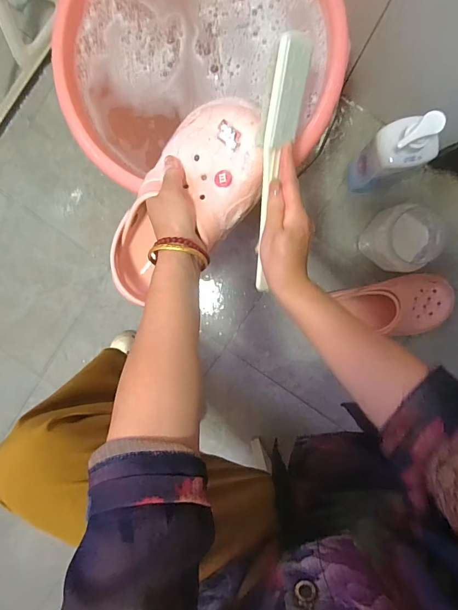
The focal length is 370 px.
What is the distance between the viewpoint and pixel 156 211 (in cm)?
37.5

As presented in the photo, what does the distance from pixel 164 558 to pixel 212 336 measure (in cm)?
57.8

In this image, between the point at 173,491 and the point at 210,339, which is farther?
the point at 210,339

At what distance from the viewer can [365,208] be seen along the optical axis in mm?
749

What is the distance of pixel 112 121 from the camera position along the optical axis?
0.481m

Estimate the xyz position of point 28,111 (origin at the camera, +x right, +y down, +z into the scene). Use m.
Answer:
(-0.428, -0.413, 0.789)

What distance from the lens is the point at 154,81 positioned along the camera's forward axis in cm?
47.0

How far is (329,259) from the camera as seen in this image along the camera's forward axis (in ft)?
2.565

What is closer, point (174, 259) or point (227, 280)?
point (174, 259)

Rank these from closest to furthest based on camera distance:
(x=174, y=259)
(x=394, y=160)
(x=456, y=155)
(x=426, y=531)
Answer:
(x=426, y=531) → (x=174, y=259) → (x=394, y=160) → (x=456, y=155)

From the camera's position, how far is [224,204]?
0.391m

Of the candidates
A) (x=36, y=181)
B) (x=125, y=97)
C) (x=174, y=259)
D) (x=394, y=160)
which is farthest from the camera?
(x=36, y=181)

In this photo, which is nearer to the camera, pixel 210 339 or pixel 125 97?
pixel 125 97

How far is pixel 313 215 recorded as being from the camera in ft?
2.544

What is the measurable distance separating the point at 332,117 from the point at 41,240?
65.9 cm

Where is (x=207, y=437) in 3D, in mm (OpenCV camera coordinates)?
(-47, 295, 821)

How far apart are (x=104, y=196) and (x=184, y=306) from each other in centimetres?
54.6

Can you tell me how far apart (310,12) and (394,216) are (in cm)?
33.0

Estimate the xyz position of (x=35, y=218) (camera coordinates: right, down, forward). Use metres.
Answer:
(-0.423, -0.189, 0.809)

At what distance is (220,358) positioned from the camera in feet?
2.669

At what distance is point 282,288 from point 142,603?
27.6 cm

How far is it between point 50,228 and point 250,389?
56.5 cm

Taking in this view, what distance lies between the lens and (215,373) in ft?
2.680
